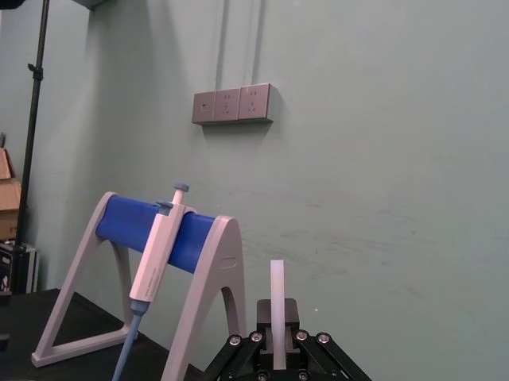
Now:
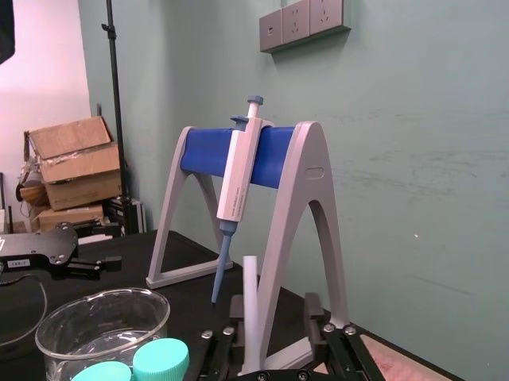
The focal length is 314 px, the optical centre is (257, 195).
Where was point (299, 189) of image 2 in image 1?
[213, 277]
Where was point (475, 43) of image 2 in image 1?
[364, 155]
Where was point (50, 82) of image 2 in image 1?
out of view
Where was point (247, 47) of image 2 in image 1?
[180, 115]
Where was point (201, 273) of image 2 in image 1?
[100, 346]
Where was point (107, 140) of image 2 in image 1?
[7, 176]
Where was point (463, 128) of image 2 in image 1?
[355, 220]
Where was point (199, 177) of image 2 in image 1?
[114, 243]
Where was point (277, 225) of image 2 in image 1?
[188, 310]
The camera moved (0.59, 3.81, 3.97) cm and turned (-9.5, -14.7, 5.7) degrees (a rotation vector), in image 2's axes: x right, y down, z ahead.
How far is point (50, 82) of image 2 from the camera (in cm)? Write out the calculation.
In image 1: out of view, so can't triangulate
Depth ≈ 219.4 cm
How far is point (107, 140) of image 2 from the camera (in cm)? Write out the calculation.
In image 1: (7, 176)
Lens distortion: small
With the camera's turn undone = (7, 176) rotated by (9.5, 14.7, -5.7) degrees = (113, 148)
Shift in y = 148 − 140 = 8 px, too small to triangulate
Depth ≈ 171.5 cm
